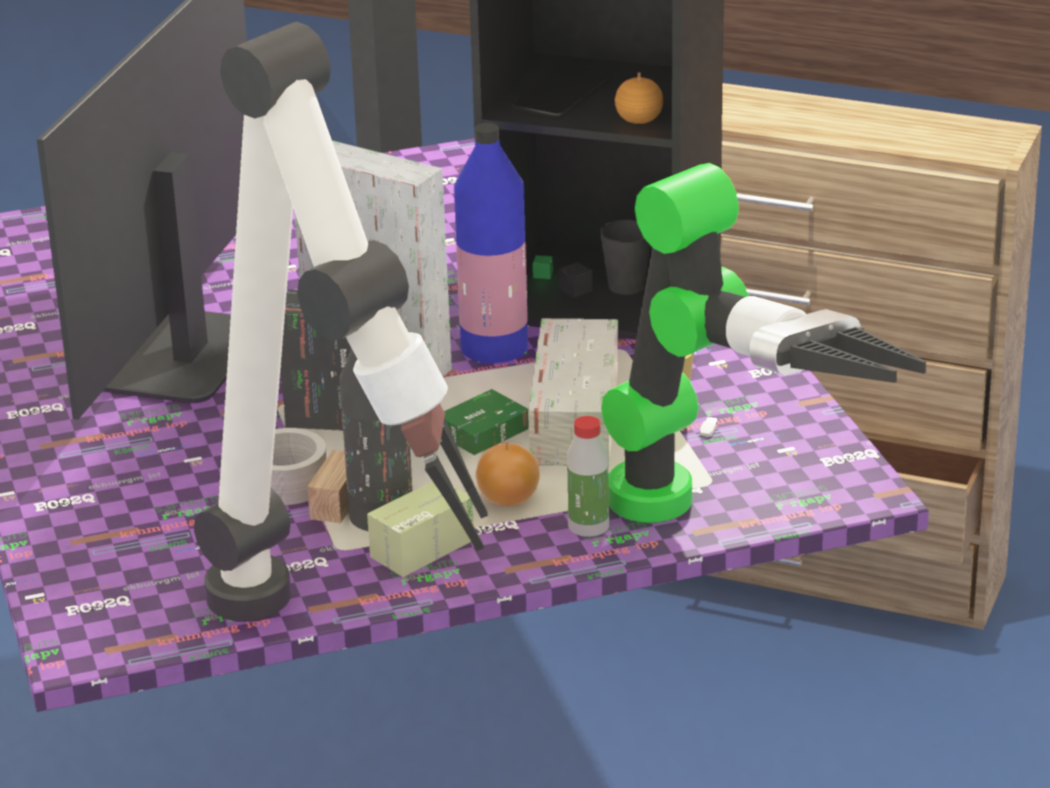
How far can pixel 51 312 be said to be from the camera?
3.561 m

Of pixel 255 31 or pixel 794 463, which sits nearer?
pixel 794 463

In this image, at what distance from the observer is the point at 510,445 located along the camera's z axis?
3101 mm

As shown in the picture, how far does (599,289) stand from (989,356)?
93.0 centimetres

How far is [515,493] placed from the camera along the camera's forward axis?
10.098ft

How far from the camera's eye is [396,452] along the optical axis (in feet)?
9.931

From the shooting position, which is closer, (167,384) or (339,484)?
(339,484)

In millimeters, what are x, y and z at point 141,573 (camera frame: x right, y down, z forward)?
(-436, 203, 3012)

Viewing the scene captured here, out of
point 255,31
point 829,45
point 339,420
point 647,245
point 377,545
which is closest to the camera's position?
point 377,545

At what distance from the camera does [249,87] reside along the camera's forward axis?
8.306 ft

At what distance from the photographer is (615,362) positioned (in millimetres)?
3316

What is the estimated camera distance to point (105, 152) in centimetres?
314.3

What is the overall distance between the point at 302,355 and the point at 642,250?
0.530 meters

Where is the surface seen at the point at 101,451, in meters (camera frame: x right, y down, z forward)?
(-0.519, 0.070, 3.245)

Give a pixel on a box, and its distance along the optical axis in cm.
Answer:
(570, 383), 320.5 cm

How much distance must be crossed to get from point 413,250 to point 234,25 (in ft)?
1.471

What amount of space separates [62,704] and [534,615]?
1.776 meters

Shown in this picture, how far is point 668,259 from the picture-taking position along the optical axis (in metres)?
2.881
